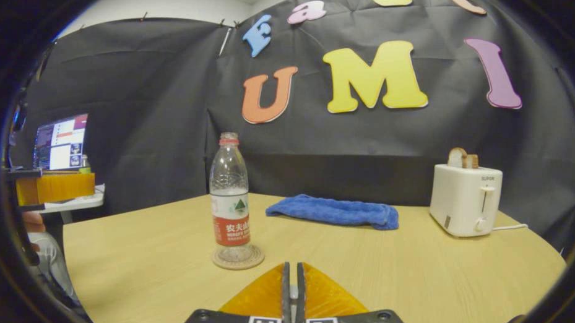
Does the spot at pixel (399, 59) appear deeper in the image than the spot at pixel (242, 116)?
No
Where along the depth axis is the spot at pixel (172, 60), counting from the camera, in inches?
38.0 inches
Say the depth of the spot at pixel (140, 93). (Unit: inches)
33.8 inches
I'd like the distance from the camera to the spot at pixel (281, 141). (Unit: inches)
31.3 inches
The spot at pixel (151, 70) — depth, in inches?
35.1 inches
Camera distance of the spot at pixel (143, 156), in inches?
33.9 inches
